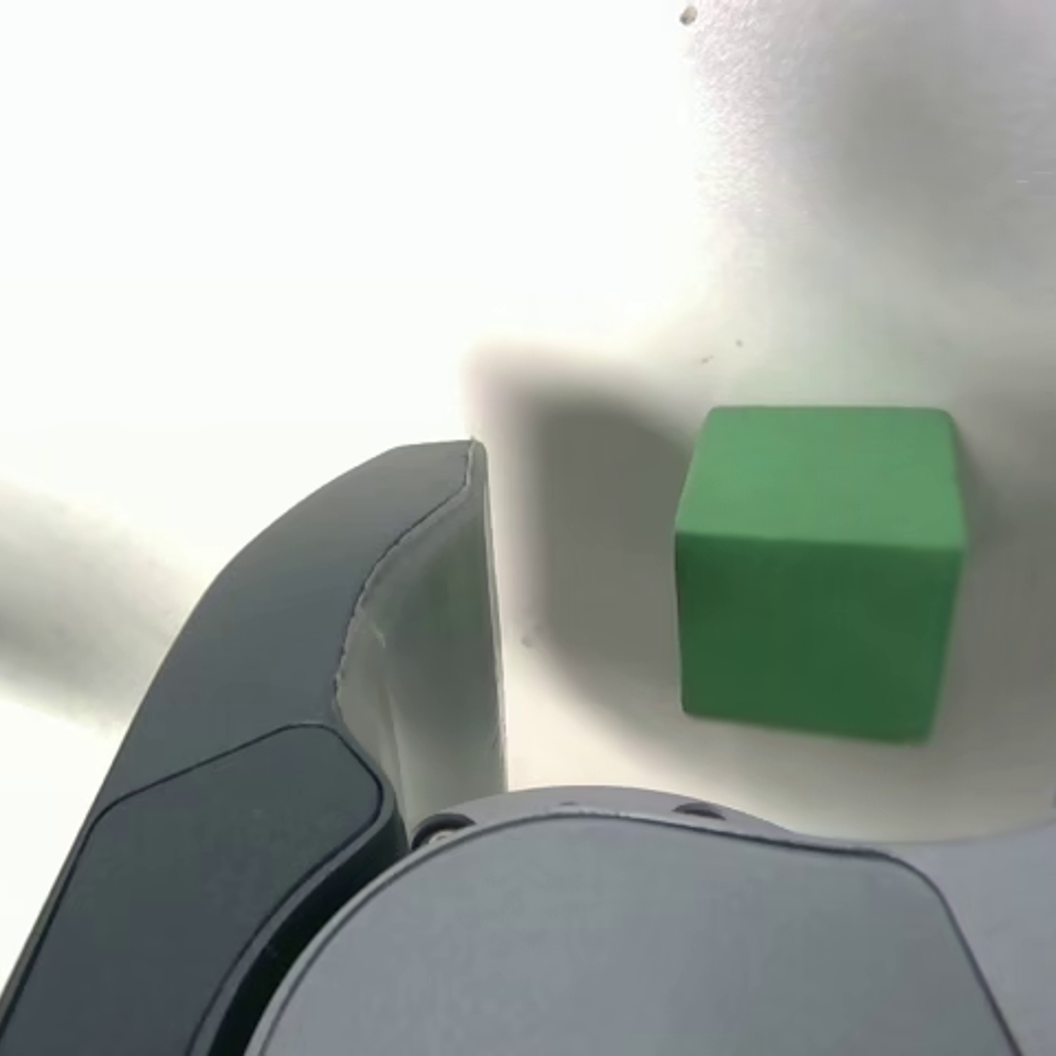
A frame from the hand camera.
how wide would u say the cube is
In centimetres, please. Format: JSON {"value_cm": 3.9}
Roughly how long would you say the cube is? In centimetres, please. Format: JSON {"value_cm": 5.5}
